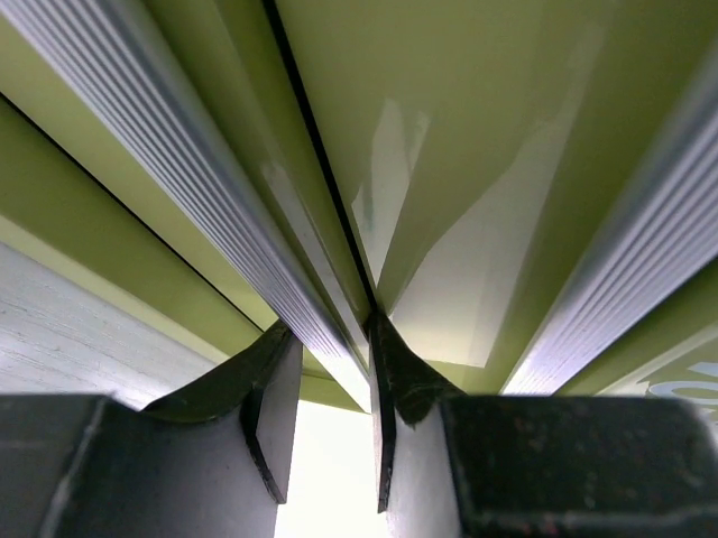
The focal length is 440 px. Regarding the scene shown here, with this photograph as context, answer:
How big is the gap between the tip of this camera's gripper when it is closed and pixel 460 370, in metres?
0.059

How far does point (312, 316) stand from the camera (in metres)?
0.107

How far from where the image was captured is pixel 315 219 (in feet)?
0.263

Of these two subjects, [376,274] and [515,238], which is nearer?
[515,238]

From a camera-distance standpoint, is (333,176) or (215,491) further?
(333,176)

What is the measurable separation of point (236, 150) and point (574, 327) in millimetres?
67

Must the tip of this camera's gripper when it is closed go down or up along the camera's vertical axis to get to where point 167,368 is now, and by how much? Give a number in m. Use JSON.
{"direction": "down", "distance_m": 0.022}

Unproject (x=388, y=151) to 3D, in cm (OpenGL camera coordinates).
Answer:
(0.6, 2.0, -7.2)

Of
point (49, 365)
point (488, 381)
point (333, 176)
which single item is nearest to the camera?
point (333, 176)

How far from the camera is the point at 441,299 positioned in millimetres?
119

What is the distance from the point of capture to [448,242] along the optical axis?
0.301ft

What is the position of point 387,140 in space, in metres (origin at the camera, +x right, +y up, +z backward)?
(0.006, 0.021, -0.069)

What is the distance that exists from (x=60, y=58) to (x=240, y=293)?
11.6 centimetres

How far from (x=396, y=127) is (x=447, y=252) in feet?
0.122

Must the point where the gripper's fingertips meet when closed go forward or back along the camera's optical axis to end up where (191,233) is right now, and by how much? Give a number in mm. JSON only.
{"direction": "back", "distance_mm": 23}

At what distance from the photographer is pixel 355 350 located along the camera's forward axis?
13.9 cm

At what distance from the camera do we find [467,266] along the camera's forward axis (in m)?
0.099

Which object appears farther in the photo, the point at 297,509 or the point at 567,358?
the point at 297,509

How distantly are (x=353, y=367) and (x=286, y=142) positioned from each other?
0.097 m

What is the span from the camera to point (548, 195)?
7.1cm

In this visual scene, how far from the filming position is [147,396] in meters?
0.169

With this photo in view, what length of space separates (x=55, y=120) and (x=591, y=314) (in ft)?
0.366

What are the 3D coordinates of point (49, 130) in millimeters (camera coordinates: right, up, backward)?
(-65, 31, -94)

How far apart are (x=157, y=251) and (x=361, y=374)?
0.080 metres

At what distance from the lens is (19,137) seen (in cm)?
9.5

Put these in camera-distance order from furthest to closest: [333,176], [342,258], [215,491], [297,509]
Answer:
[297,509] → [342,258] → [333,176] → [215,491]

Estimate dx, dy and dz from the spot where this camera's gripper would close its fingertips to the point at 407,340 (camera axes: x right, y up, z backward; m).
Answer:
(0.026, -0.007, -0.009)
